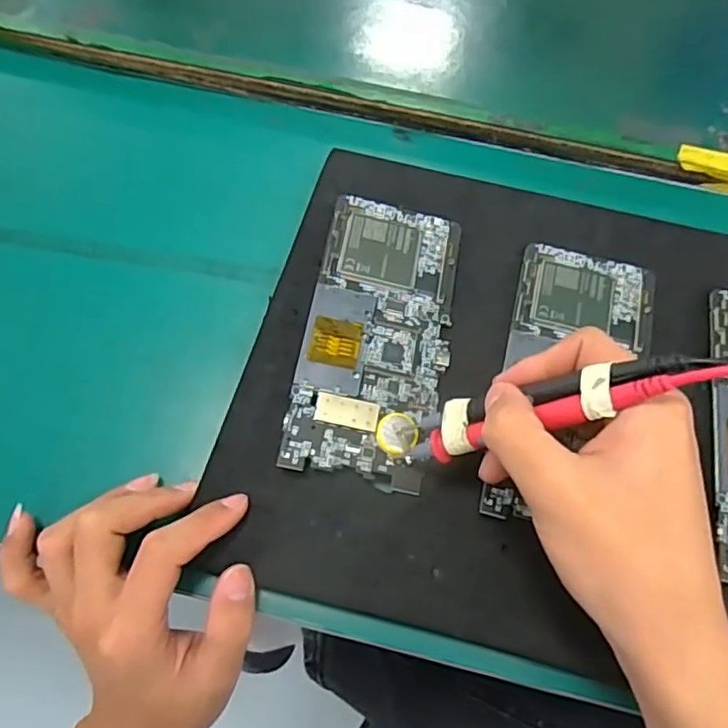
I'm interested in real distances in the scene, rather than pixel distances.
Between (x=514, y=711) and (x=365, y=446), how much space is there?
0.725ft

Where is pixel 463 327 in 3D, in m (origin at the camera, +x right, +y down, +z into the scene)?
(0.053, -0.019, 0.320)

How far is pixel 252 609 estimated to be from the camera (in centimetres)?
26.3

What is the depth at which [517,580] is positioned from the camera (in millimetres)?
272

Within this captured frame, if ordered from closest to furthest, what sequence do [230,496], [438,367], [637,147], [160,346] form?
1. [230,496]
2. [438,367]
3. [637,147]
4. [160,346]

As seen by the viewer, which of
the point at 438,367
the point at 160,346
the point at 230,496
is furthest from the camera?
the point at 160,346

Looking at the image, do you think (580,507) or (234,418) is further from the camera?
(234,418)

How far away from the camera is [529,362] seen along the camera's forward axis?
0.802ft

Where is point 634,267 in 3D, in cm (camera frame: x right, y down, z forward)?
(15.0, -5.4, 33.4)

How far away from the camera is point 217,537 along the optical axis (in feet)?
0.870

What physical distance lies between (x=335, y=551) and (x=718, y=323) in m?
0.232

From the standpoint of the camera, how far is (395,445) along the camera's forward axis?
0.290m

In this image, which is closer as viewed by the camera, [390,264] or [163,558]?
[163,558]

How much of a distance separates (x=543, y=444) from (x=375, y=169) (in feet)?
0.720

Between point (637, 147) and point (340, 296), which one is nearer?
point (340, 296)

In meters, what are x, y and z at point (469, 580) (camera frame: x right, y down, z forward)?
(0.047, 0.096, 0.272)

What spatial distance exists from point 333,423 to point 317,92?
0.227m

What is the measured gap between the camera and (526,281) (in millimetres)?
328

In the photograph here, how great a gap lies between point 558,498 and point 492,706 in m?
0.245

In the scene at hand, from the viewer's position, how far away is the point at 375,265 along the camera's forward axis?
1.060 ft

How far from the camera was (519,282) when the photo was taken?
332 millimetres

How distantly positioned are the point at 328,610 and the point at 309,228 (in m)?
0.204

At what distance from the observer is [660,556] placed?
0.198m
